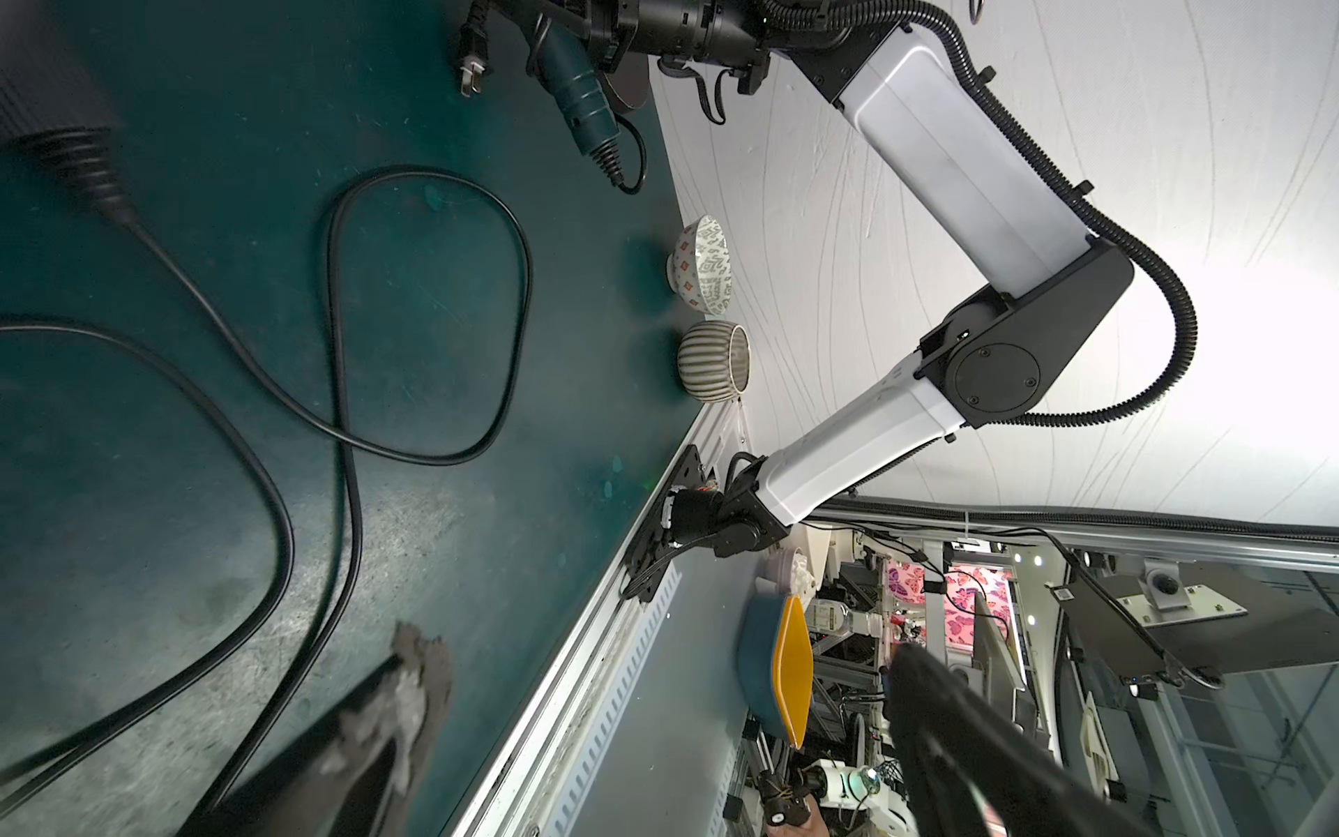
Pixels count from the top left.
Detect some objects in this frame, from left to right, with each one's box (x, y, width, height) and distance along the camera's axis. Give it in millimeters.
white patterned bowl: [666, 216, 66, 100]; 550 mm
striped ceramic cup: [677, 321, 73, 81]; 579 mm
yellow and blue bin: [736, 591, 77, 156]; 739 mm

